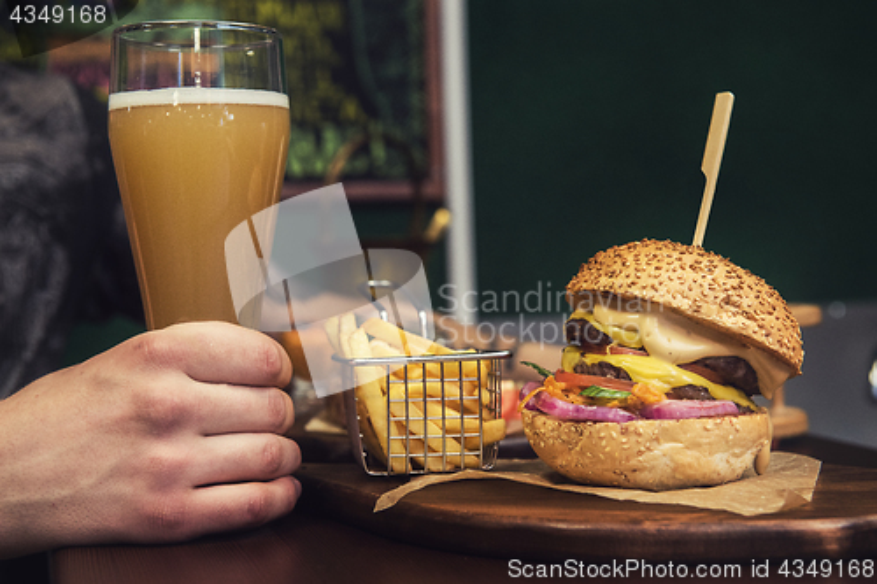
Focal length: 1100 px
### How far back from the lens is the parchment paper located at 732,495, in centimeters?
47.8 centimeters

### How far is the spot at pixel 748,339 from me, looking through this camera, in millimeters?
507 millimeters

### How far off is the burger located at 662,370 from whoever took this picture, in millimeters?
512 millimeters

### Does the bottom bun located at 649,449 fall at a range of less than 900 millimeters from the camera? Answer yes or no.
yes

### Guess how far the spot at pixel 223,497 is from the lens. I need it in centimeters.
44.6 centimeters

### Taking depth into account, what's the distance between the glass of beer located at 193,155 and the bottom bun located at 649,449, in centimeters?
24.0 centimeters

